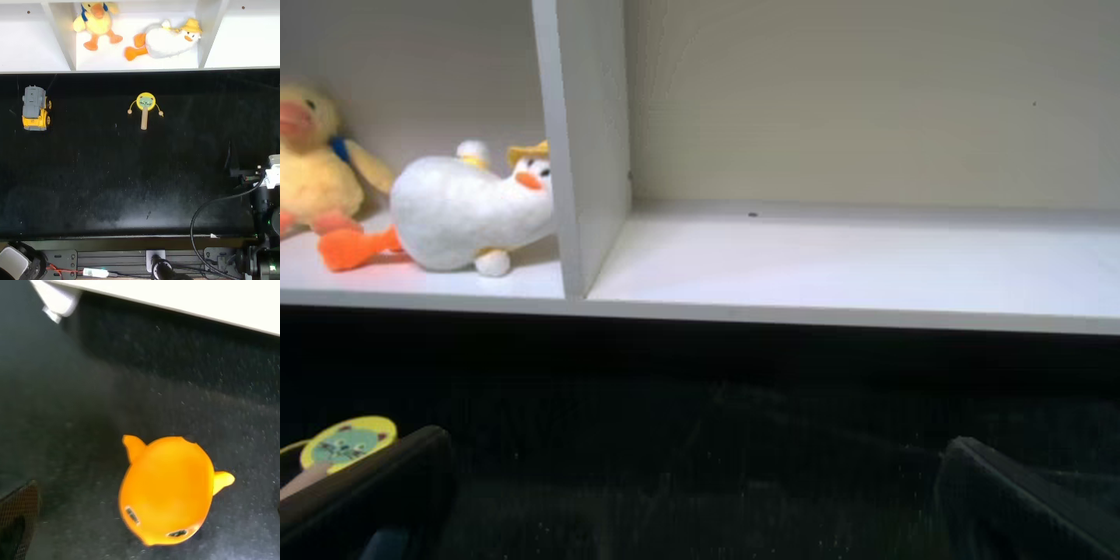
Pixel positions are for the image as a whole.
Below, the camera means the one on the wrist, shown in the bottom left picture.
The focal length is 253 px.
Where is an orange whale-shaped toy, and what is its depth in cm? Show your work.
Location: (167, 490)
Endpoints: (175, 544), (178, 436)
Apparent size = √((178 - 175)² + (544 - 436)²) = 108 px
Actual size ≈ 6.7 cm
Depth = focal length × actual size / apparent size = 253 × 6.7 / 108 = 15.7 cm
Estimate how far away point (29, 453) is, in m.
0.297
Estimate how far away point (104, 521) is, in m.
0.267
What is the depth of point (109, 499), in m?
0.274
